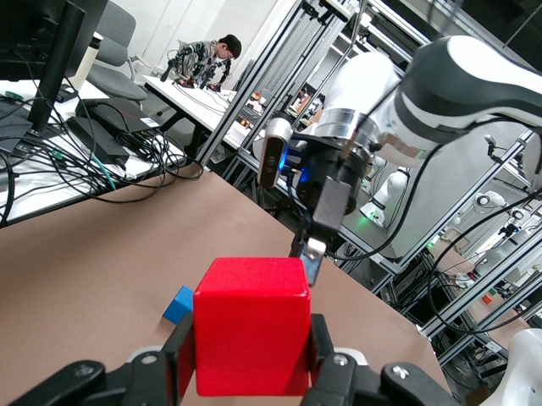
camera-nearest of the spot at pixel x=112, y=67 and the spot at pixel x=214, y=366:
spot at pixel x=214, y=366
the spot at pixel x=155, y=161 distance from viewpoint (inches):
43.5
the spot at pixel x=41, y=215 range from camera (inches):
26.3
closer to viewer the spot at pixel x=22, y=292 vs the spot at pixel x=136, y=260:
spot at pixel x=22, y=292
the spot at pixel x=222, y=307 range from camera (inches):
5.5
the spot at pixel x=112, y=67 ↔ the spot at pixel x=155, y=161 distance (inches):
90.0
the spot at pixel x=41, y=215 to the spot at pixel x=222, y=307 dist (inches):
27.4
